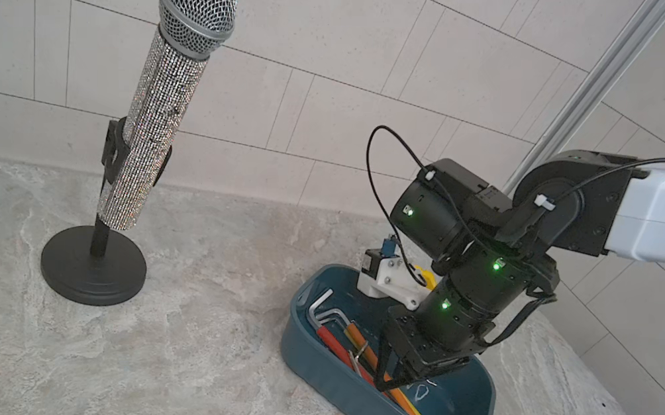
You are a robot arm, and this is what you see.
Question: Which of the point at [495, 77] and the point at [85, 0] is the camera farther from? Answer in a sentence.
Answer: Between the point at [495, 77] and the point at [85, 0], the more distant from the lens is the point at [495, 77].

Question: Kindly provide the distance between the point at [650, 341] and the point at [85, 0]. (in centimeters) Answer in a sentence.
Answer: In the real scene, the point at [650, 341] and the point at [85, 0] are separated by 89.7 centimeters, point to point.

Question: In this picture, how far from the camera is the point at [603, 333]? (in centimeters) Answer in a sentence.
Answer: The range from the camera to the point at [603, 333] is 79.4 centimeters.

